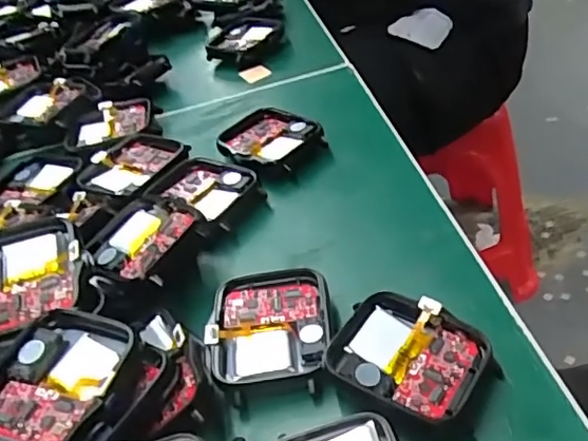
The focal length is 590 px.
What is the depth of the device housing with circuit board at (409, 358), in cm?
17.3
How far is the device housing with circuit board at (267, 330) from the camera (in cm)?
18.8
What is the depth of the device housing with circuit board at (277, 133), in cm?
27.1
